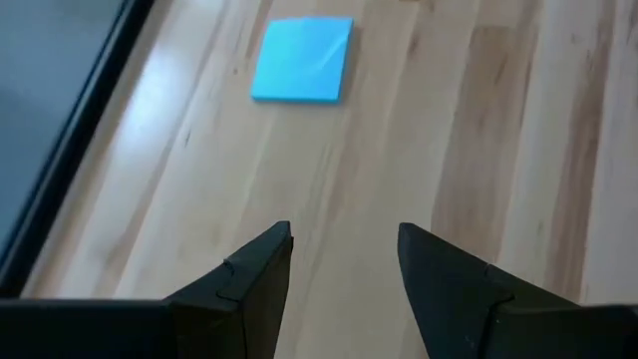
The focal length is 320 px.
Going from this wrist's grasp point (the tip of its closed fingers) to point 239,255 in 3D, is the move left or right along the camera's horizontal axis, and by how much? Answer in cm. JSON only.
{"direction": "left", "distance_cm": 3.0}

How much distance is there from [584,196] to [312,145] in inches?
7.15

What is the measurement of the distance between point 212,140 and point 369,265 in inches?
6.50

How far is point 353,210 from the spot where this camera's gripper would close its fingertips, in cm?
12.1

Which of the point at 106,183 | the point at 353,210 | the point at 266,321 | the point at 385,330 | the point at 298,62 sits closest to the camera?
the point at 266,321

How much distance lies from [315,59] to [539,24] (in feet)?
0.549

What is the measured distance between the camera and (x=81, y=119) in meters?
0.304

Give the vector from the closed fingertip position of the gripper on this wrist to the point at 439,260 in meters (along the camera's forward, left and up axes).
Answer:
(-0.032, -0.018, 0.000)

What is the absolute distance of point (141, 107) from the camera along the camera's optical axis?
0.999 feet

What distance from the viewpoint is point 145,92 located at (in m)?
0.308

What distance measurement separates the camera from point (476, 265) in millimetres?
74

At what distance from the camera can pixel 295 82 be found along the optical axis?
0.859 feet

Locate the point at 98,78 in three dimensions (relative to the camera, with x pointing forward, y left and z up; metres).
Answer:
(0.311, 0.217, 0.101)

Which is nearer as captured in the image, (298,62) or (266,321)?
(266,321)

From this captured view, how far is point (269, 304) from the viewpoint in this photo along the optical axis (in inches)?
3.02

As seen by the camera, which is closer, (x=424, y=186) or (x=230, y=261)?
(x=230, y=261)

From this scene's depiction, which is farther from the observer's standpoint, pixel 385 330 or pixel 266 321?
pixel 385 330

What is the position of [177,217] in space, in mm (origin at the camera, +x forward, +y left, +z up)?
(263, 117, -29)

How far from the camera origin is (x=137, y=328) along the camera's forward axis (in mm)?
34

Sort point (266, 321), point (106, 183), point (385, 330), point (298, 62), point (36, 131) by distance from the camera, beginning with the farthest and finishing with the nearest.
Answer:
point (36, 131) → point (106, 183) → point (298, 62) → point (385, 330) → point (266, 321)

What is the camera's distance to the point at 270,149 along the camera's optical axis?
25.9 cm

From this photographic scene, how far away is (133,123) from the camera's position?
30.1 cm

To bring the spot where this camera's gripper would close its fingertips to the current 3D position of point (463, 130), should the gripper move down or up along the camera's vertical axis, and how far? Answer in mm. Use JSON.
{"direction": "up", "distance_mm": 56}

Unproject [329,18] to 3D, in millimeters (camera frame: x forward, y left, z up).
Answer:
(270, -7, 137)

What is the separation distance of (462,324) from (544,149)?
19.0cm

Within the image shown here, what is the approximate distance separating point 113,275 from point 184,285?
0.069 metres

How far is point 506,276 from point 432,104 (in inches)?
7.44
